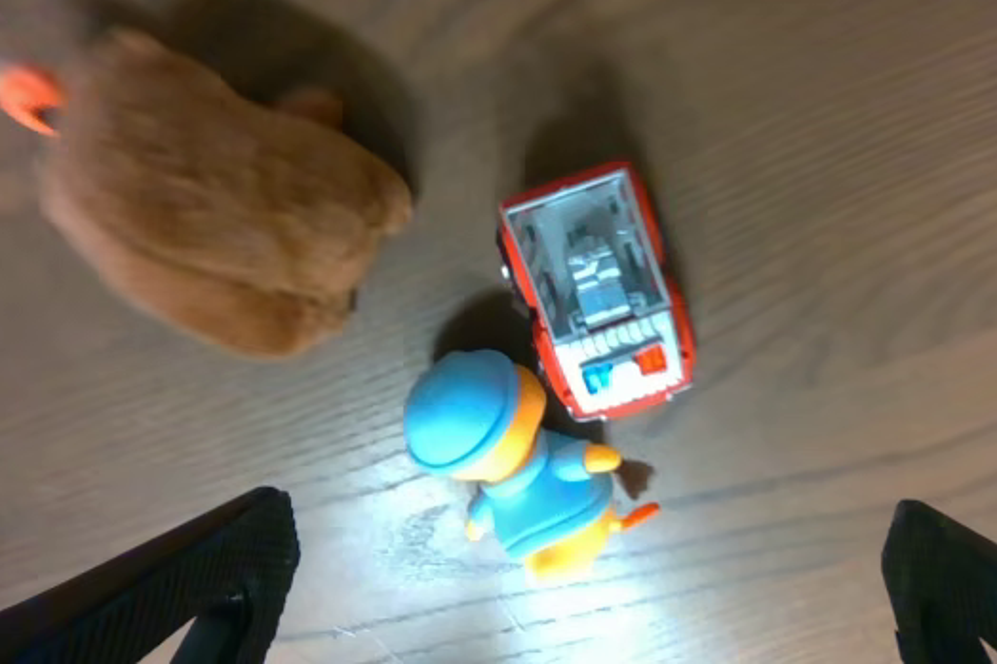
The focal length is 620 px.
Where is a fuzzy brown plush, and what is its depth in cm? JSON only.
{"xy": [225, 206], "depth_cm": 17.5}
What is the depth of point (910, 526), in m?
0.088
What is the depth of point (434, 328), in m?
0.267
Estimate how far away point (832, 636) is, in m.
0.318
